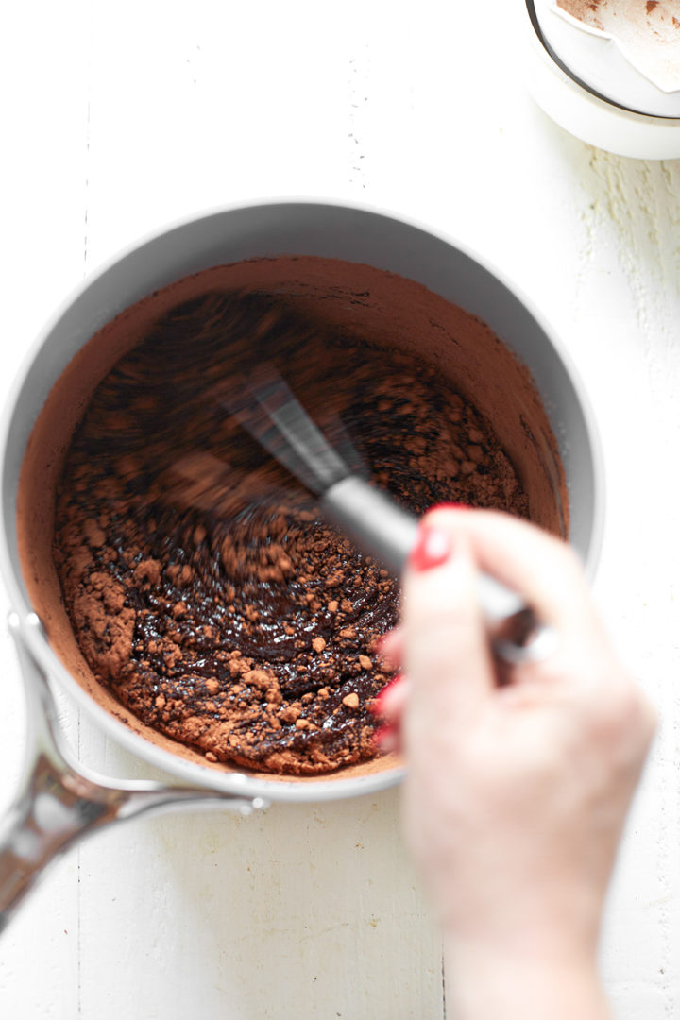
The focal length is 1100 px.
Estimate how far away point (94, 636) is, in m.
0.324
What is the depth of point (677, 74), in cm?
37.5
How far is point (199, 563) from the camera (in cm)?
35.0
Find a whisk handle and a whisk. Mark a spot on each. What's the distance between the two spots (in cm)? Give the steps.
Whisk handle: at (397, 547), depth ≈ 28.0 cm
Whisk: at (367, 504), depth ≈ 30.6 cm
Difference in the image plane ≈ 1.3 cm
Depth difference = 30.6 − 28.0 = 2.6 cm
Straight-line distance = √(difference in the image plane² + depth difference²) = √(1.3² + 2.6²) = 2.9 cm
